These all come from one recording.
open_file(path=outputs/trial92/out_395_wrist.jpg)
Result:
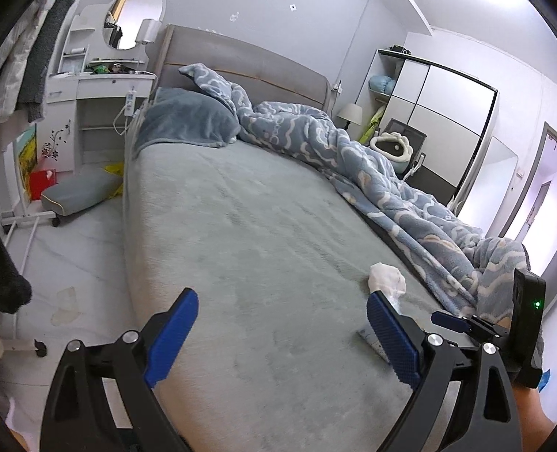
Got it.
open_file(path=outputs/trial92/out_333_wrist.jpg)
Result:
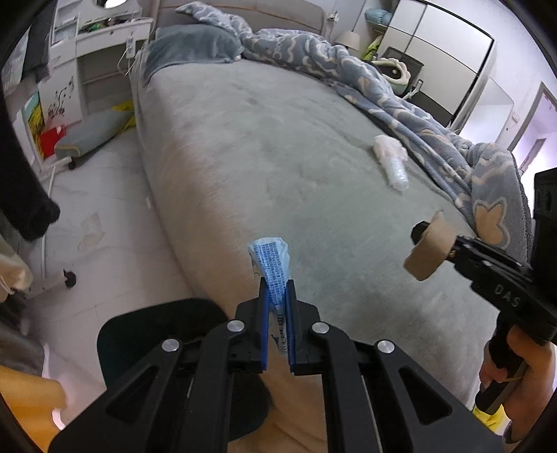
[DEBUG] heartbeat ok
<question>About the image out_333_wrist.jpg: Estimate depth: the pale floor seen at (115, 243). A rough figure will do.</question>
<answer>56 centimeters</answer>
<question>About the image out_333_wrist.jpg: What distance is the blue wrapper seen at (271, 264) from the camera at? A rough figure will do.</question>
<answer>11 centimeters</answer>
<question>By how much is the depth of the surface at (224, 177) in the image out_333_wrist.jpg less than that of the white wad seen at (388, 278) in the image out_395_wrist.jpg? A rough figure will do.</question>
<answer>8 centimeters</answer>
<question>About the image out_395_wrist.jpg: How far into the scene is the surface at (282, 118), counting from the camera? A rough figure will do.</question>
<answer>88 centimeters</answer>
